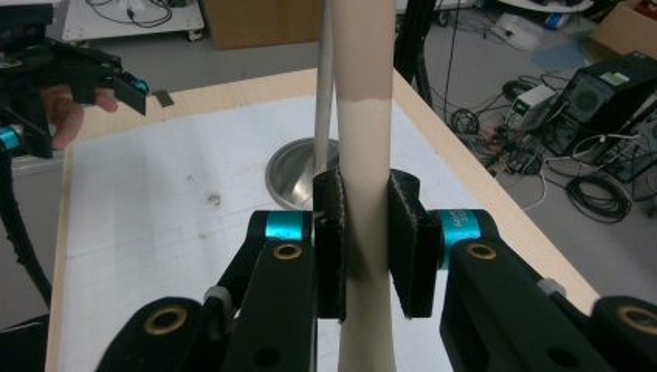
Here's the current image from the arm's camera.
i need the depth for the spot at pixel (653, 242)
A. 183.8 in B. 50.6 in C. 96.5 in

B

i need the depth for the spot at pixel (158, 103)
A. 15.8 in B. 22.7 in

B

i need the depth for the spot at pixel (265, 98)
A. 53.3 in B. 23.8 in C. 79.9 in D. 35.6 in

B

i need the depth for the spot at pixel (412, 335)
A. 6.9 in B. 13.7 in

B

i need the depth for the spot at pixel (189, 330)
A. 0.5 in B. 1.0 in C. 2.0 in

C

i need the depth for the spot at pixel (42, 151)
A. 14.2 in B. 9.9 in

B

